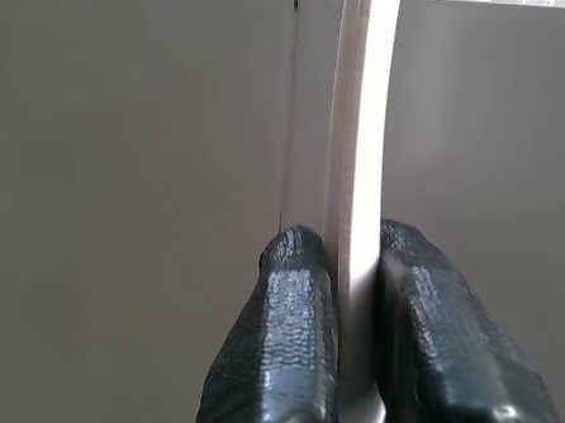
Input: How far from the camera would you say the point at pixel x=357, y=96 is?
Output: 85 millimeters
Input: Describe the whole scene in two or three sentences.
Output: Two shiny black gripper fingers reach up from the bottom of the view, one on each side of a long, pale, upright strip or edge. The strip runs up to the top of the picture, and plain greyish surfaces fill the background. A small bright area shows at the top right corner.
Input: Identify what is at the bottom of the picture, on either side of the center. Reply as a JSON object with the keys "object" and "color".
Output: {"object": "gripper fingers", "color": "black"}
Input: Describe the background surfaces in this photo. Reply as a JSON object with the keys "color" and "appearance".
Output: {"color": "grey", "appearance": "plain, smooth, flat panel-like surfaces"}
